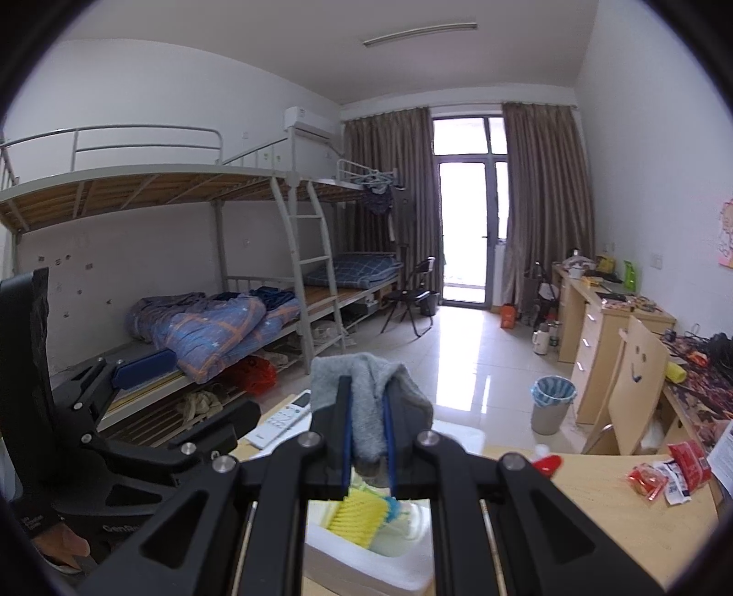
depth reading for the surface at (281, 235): 2.98 meters
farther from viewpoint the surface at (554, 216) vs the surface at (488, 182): the surface at (488, 182)
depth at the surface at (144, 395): 0.97 meters
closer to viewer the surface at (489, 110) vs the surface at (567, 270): the surface at (567, 270)
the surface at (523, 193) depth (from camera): 2.69 meters
